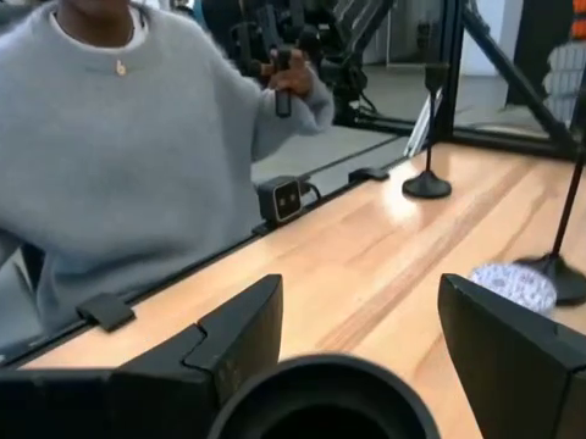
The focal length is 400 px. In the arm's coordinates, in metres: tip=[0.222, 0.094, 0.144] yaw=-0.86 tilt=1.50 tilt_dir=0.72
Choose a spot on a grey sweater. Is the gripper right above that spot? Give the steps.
Grey sweater: at (112, 146)
Spot straight below the gripper: below the picture
Error right in the picture ≈ -0.248 m
Error up in the picture ≈ 0.342 m
Picture right, in the arm's axes = (cos(yaw), sin(yaw)) = (cos(-0.86), sin(-0.86)) = (0.652, -0.758)
Picture up, in the arm's axes = (-sin(yaw), cos(yaw)) = (0.758, 0.652)
Move = error right · picture right + error up · picture up = -0.248 · (0.652, -0.758) + 0.342 · (0.758, 0.652) = (0.098, 0.411) m
New position = tip + move = (0.222, 0.094) + (0.098, 0.411) = (0.320, 0.505) m
Distance to move = √(0.098² + 0.411²) = 0.423 m
Lined up (within 0.02 m)? 0.423 ≥ 0.02, so no
